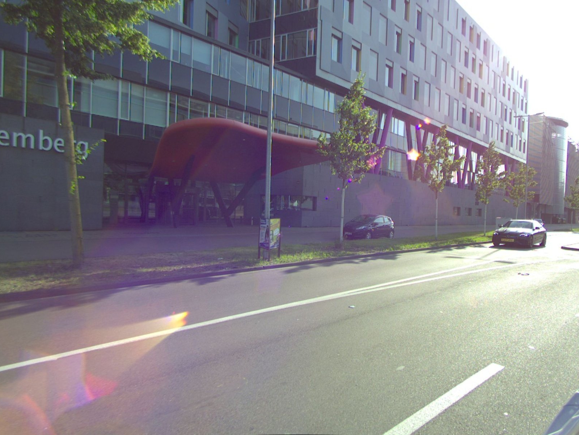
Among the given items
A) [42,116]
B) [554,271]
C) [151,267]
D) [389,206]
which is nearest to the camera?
[151,267]

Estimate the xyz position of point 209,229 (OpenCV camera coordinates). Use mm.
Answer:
(-4546, 653, 20548)

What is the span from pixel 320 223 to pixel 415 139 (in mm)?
18942

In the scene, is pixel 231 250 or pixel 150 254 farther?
pixel 231 250

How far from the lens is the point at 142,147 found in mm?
21139

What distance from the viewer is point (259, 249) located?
11.2m

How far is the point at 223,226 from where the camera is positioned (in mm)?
23419

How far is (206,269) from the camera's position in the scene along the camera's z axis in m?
8.81

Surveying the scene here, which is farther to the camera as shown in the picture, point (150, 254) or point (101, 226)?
point (101, 226)

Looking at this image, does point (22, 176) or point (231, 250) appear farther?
point (22, 176)

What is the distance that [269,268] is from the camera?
374 inches

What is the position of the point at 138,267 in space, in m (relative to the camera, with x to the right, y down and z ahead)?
(-3.54, 1.12, 8.50)

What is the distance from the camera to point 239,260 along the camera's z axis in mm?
10072

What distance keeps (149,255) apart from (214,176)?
13353 millimetres

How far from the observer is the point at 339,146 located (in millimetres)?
13659

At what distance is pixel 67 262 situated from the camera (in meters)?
8.73

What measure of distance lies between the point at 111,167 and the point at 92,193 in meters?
8.05

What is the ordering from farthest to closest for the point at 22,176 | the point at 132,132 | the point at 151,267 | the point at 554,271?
the point at 132,132 → the point at 22,176 → the point at 554,271 → the point at 151,267

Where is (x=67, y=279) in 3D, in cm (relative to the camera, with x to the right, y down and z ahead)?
(-427, 114, 706)

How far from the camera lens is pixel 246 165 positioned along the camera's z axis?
23243mm

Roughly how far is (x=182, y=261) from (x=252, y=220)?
18.2 metres

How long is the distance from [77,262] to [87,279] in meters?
1.46

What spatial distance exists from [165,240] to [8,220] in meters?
7.06
